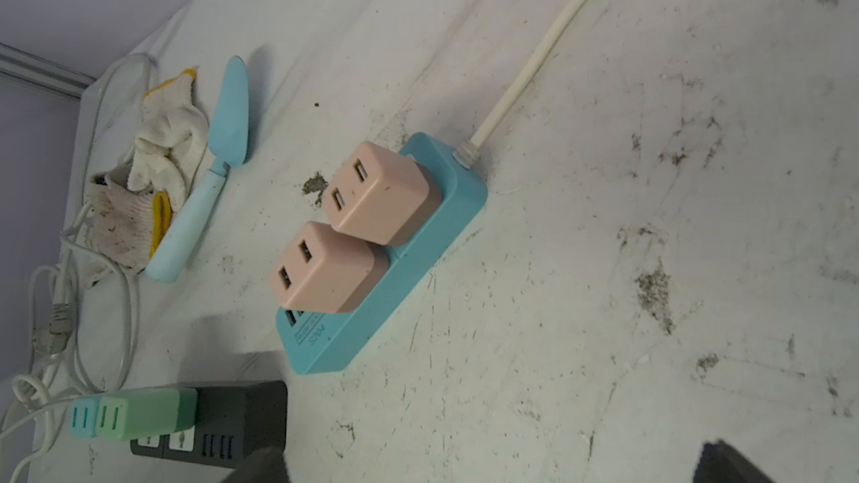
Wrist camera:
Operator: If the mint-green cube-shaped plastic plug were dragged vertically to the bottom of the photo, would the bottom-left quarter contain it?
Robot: Yes.
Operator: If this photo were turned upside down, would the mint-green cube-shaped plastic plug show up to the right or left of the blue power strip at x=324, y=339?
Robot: Right.
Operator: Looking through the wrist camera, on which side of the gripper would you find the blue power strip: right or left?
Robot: Left.
